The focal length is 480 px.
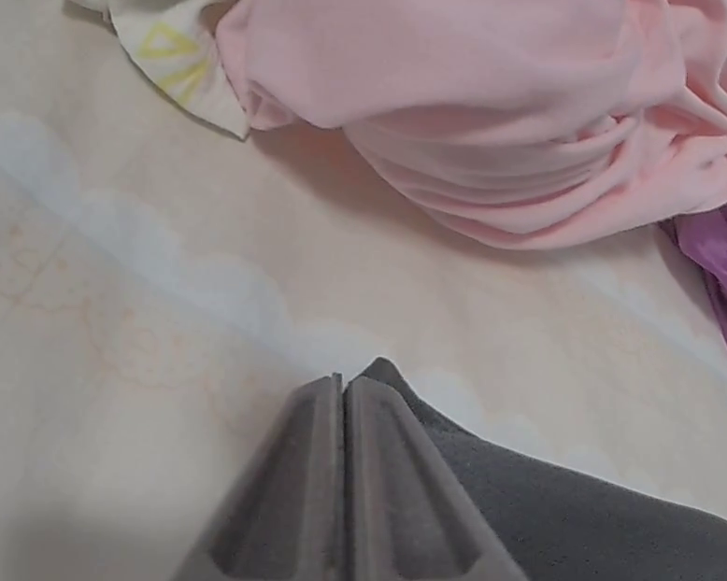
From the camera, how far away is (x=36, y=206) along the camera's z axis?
0.091m

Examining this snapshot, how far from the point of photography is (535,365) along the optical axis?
0.149 metres

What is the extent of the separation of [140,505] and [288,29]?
0.326 feet

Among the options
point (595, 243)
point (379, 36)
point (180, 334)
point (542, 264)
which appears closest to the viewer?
point (379, 36)

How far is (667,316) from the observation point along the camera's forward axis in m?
0.199

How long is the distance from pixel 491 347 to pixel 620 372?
64 millimetres

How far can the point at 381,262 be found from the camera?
133mm

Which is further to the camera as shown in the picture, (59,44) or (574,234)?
(574,234)

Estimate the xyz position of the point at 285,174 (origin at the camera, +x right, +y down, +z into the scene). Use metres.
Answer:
(-0.021, -0.030, 0.126)

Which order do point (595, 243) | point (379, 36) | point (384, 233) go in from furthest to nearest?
point (595, 243) → point (384, 233) → point (379, 36)

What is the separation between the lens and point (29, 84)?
9.5cm

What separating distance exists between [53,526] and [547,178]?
0.129 m

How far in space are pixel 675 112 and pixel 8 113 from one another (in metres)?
0.184

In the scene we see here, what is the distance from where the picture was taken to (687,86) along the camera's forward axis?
121 mm

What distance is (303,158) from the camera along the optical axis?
13.1cm

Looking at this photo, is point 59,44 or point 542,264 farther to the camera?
point 542,264

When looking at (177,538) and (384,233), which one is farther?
(384,233)

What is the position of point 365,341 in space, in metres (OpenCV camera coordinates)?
(0.001, 0.013, 0.123)

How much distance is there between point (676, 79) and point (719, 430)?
0.547ft

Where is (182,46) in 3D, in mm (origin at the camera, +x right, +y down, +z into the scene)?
(-46, -60, 106)

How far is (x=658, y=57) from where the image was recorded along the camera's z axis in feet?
0.326

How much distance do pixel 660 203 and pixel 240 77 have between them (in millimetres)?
132

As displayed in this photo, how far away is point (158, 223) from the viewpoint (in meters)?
0.105
